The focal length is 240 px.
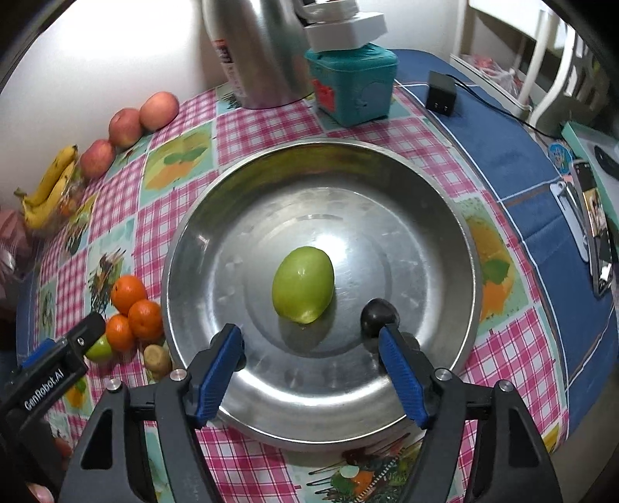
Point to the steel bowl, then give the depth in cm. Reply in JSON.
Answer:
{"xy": [457, 216], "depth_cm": 14.7}

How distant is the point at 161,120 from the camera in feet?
0.945

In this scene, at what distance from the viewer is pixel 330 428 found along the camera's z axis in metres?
0.125

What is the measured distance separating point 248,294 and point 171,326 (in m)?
0.067

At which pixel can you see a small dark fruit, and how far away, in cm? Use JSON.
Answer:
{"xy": [378, 315], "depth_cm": 14.6}

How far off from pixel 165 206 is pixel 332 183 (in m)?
0.190

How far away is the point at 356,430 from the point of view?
0.388 feet

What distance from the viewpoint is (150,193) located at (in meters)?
0.246

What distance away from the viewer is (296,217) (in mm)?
202

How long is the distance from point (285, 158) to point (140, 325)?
0.633 ft

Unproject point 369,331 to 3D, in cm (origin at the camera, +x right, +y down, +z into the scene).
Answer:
(4.0, 4.3, 15.0)

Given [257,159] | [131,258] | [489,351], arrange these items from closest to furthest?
[489,351] → [257,159] → [131,258]

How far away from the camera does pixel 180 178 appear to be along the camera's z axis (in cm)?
24.4

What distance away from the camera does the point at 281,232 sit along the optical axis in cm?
19.9

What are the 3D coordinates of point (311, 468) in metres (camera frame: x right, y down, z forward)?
(0.002, 0.150, 0.128)

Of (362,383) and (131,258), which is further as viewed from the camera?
(131,258)

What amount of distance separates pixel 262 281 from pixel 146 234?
0.160 meters

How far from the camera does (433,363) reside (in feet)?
0.435

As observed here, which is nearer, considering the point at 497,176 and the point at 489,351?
the point at 489,351
